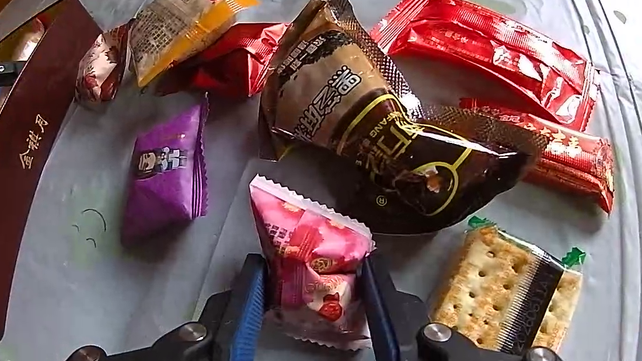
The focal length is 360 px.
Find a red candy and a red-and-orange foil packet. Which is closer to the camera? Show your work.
Red candy: at (313, 249), depth ~ 10.1 cm
Red-and-orange foil packet: at (436, 25), depth ~ 15.9 cm
Comparison: 10.1 < 15.9
Closer: red candy
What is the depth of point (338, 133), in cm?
12.2
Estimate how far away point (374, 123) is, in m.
0.12
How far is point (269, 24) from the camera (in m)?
0.18
